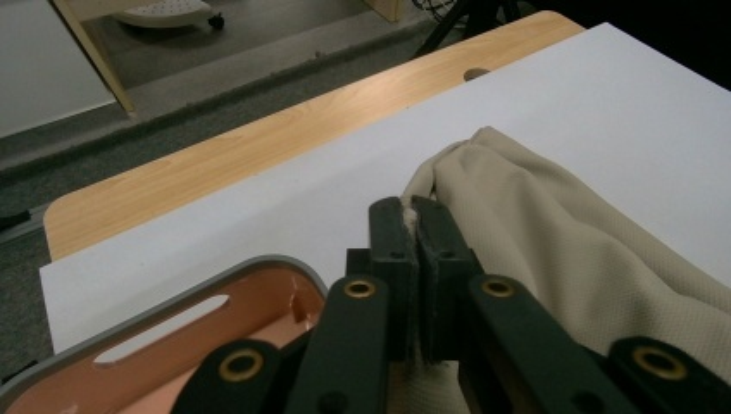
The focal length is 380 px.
camera-to-spot at pixel (302, 90) distance: 1.422 meters
which nearer the spot at pixel (69, 173) vs the spot at pixel (256, 125): The spot at pixel (256, 125)
the spot at pixel (397, 337) vs the spot at pixel (152, 271) nearer: The spot at pixel (397, 337)
the spot at pixel (274, 87) observed depth: 1.423 meters
